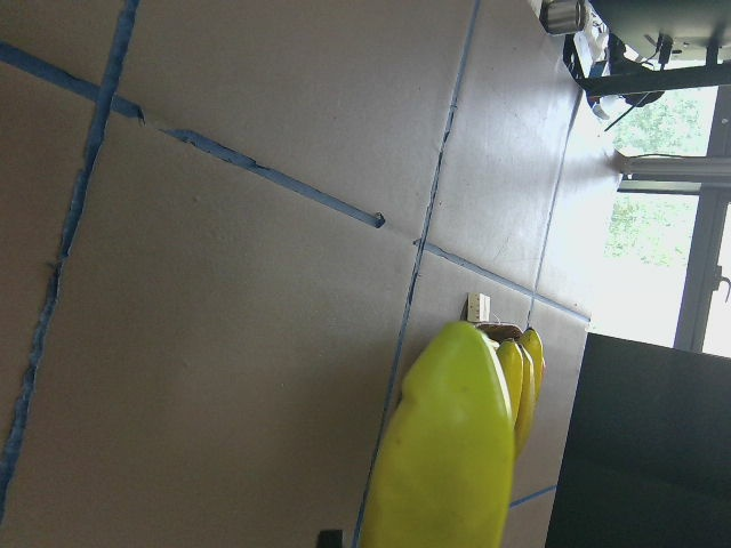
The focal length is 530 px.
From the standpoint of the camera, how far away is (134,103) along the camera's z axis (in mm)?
346

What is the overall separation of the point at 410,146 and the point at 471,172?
0.151 metres

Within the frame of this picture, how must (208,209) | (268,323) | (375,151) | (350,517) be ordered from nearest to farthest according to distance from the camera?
(208,209)
(268,323)
(375,151)
(350,517)

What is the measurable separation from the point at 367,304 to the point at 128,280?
0.885 feet

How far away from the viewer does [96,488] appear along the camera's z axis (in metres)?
0.362

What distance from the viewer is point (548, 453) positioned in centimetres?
116.4

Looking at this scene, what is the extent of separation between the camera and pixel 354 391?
0.579 m

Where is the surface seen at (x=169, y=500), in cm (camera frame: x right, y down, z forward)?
(-15.2, 17.3, 41.0)

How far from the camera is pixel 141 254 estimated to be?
0.365 meters

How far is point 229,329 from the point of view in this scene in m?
0.433

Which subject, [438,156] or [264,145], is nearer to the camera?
[264,145]

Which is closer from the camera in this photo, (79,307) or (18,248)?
(18,248)

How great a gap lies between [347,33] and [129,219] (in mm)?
273

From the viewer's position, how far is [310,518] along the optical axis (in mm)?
548

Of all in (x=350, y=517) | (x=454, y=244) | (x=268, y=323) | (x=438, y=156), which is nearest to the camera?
(x=268, y=323)

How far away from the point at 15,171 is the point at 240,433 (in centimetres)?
26.7

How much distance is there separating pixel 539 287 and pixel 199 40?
0.770 m

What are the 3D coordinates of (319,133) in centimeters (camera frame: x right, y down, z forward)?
(-4.3, -13.1, 48.3)

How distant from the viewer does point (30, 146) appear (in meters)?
0.303

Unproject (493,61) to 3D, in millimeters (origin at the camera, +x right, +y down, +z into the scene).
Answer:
(174, -294, 721)

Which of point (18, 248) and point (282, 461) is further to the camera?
point (282, 461)

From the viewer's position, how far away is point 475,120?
0.705 meters

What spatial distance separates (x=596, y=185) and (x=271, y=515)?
1.000 meters
